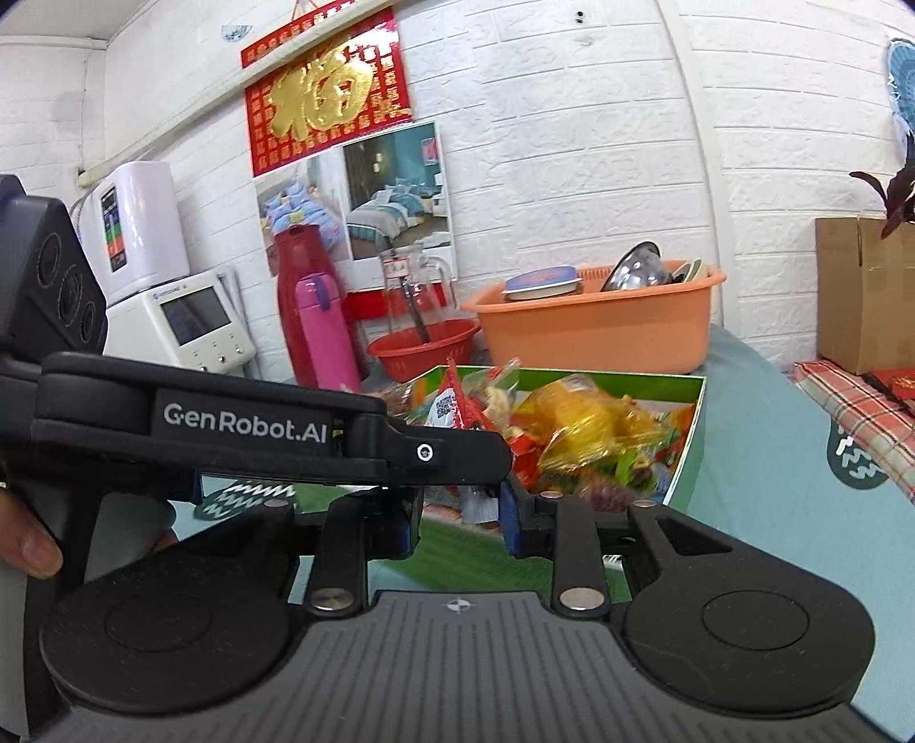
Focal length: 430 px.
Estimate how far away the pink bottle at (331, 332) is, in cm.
62.5
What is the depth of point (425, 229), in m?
0.67
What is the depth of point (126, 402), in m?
0.06
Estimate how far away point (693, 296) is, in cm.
39.9
